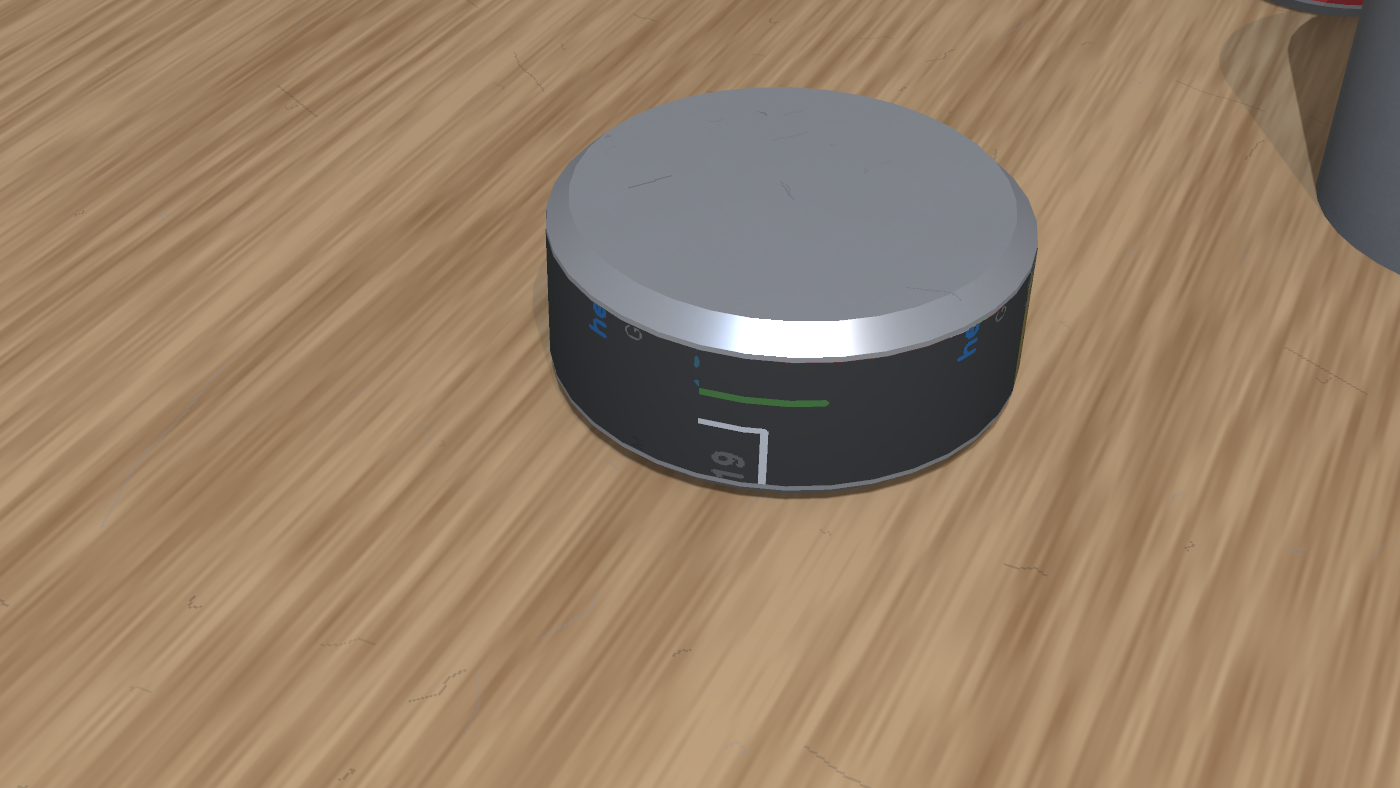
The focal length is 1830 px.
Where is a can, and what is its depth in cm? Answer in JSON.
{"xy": [788, 287], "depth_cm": 29.1}
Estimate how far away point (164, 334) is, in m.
0.34
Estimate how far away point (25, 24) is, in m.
0.44
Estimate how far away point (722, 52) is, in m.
0.43
